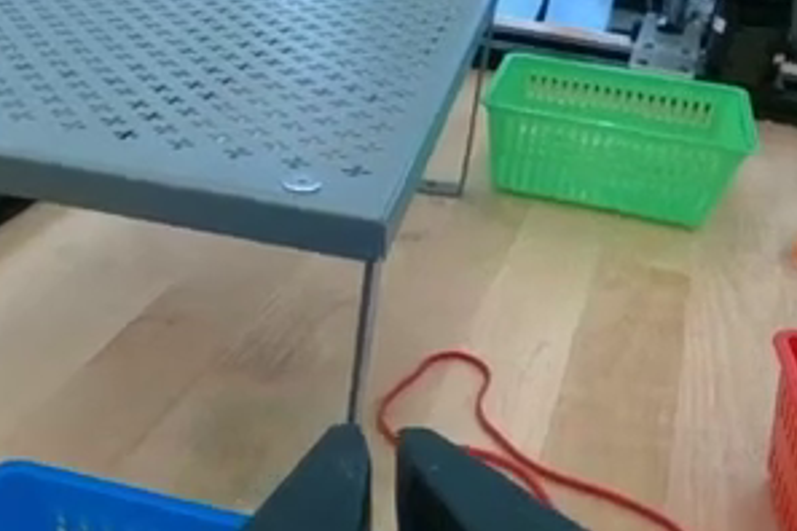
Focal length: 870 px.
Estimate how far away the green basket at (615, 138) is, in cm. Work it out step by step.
Real size ≈ 13.8 cm
Edges: (489, 113), (739, 162)
Size in the image = sqrt((739 - 489)^2 + (162 - 113)^2) = 255 px
Depth = focal length * real size / size in the image = 870 * 13.8 / 255 = 47.1 cm
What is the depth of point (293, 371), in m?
0.374
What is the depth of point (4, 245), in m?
0.448
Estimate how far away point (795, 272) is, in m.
0.469
